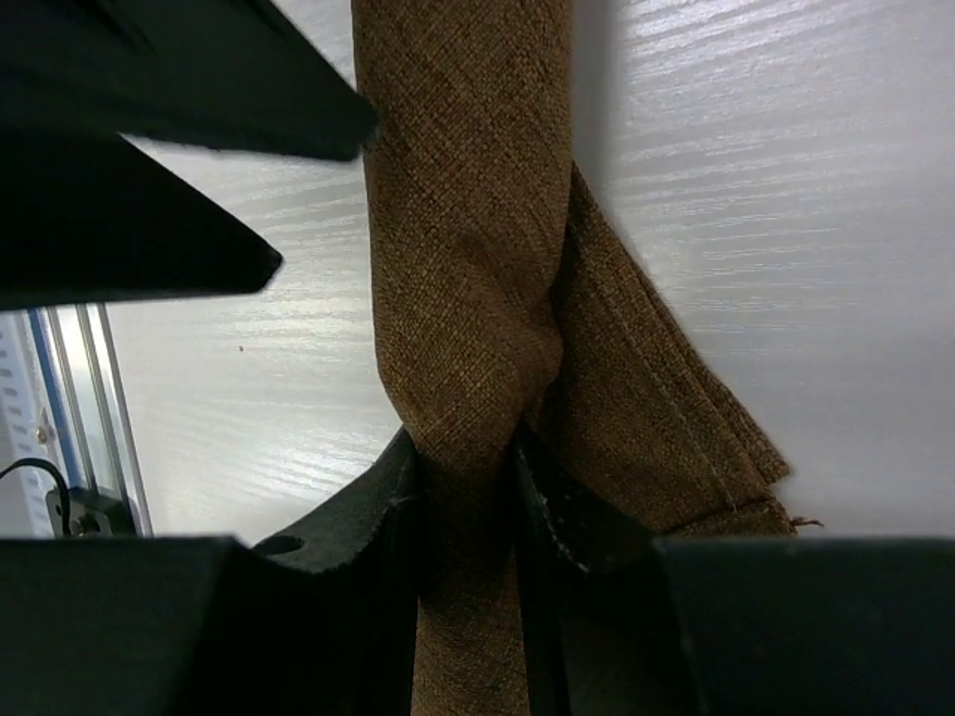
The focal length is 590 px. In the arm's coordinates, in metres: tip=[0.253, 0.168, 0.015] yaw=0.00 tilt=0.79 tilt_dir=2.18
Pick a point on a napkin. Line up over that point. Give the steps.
Napkin: pixel (463, 224)
Going straight down, the gripper lands at: (491, 425)
Gap right in the image ~ 0.012 m, after correcting for the viewing angle (in raw pixels, the point is left of the landing spot)
Gap up in the image ~ 0.054 m
Image right, in the arm's axes = (cos(yaw), sin(yaw)) = (cos(0.00), sin(0.00)) = (1.000, 0.000)
Image up, in the arm's axes = (-sin(yaw), cos(yaw)) = (0.000, 1.000)
Move = gap right * image right + gap up * image up = 0.012 * (1.000, 0.000) + 0.054 * (0.000, 1.000) = (0.012, 0.054) m
Target = tip + move = (0.253, 0.168) + (0.012, 0.054) = (0.265, 0.222) m
Length of the move = sqrt(0.012**2 + 0.054**2) = 0.055 m
Lined up before the move (within 0.02 m)? 0.055 >= 0.02, so no
